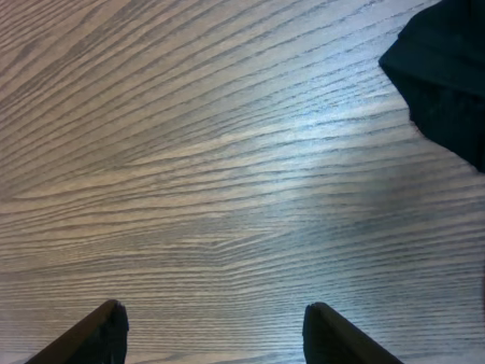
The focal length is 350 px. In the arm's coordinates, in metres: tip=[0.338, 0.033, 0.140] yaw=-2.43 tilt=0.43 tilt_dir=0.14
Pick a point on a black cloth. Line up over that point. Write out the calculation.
Black cloth: pixel (471, 63)
Where the gripper would land: (295, 203)
Offset right in the picture ≈ 0.083 m
Offset up in the picture ≈ 0.082 m
Picture right, in the arm's axes = (cos(yaw), sin(yaw)) = (cos(-2.43), sin(-2.43)) = (-0.757, -0.653)
Picture up, in the arm's axes = (-sin(yaw), cos(yaw)) = (0.653, -0.757)
Move = offset right × picture right + offset up × picture up = 0.083 × (-0.757, -0.653) + 0.082 × (0.653, -0.757) = (-0.009, -0.116) m
Goal = tip + move = (0.338, 0.033) + (-0.009, -0.116) = (0.329, -0.083) m
Distance to move = √((-0.009)² + (-0.116)²) = 0.116 m
Lined up before the move (within 0.02 m)? 0.116 ≥ 0.02, so no
